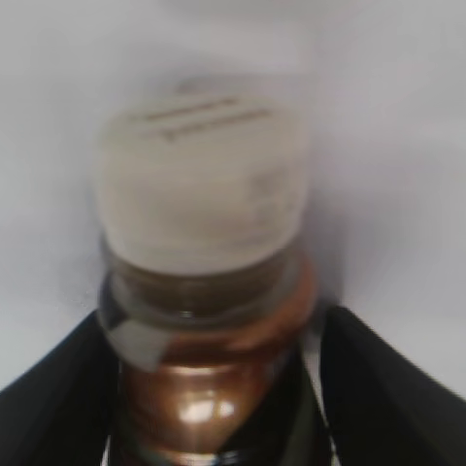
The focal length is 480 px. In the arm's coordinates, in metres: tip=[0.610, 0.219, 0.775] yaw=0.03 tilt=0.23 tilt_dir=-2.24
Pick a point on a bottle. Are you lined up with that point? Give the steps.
Bottle: at (202, 369)
Spot straight below the gripper: (224, 322)
Gap right in the picture ≈ 0.001 m
Gap up in the picture ≈ 0.025 m, ignoring height (the point only appears below the landing spot because of the viewpoint)
Picture right, in the arm's axes = (cos(yaw), sin(yaw)) = (cos(0.03), sin(0.03)) = (1.000, 0.030)
Picture up, in the arm's axes = (-sin(yaw), cos(yaw)) = (-0.030, 1.000)
Move = gap right · picture right + gap up · picture up = 0.001 · (1.000, 0.030) + 0.025 · (-0.030, 1.000) = (0.000, 0.025) m
Goal = tip + move = (0.610, 0.219) + (0.000, 0.025) = (0.610, 0.244) m
Length of the move = √(0.000² + 0.025²) = 0.025 m
Lined up (within 0.02 m)? 0.025 ≥ 0.02, so no
